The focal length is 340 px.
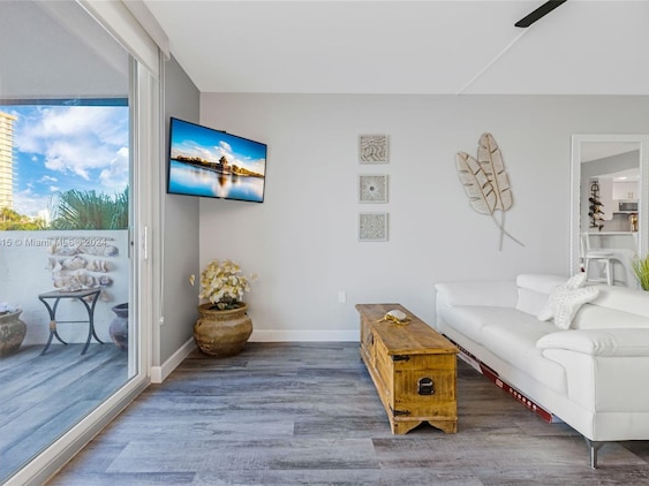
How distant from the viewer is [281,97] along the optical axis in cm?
352

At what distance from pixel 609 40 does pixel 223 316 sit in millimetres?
3773

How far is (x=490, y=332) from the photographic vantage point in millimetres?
2521

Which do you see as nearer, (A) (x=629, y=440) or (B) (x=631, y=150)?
(A) (x=629, y=440)

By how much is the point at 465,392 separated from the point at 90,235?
8.54ft

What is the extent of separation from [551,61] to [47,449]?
14.0ft

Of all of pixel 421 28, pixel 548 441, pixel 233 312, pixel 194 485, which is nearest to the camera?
pixel 194 485

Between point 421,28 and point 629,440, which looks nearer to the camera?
point 629,440

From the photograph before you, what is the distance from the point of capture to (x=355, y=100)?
3.52 meters

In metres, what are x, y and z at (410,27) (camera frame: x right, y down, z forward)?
(0.61, -1.51, 2.40)

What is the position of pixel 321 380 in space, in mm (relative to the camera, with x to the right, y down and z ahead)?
(-25, 1036, 2582)

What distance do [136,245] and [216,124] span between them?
5.45 feet

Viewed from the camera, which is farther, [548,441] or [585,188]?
[585,188]

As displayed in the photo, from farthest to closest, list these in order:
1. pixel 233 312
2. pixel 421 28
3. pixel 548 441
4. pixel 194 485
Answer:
1. pixel 233 312
2. pixel 421 28
3. pixel 548 441
4. pixel 194 485

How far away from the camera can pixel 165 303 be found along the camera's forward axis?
8.99 feet

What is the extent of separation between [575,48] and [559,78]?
0.53m

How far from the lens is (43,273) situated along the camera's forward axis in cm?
159

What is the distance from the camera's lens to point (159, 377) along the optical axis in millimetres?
2583

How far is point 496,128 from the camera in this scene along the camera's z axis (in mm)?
3559

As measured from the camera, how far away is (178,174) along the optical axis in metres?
2.74

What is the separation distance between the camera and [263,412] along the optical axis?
2.12m

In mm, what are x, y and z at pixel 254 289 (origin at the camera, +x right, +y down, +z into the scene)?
(-723, 480, 3542)

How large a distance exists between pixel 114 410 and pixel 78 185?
4.41 feet
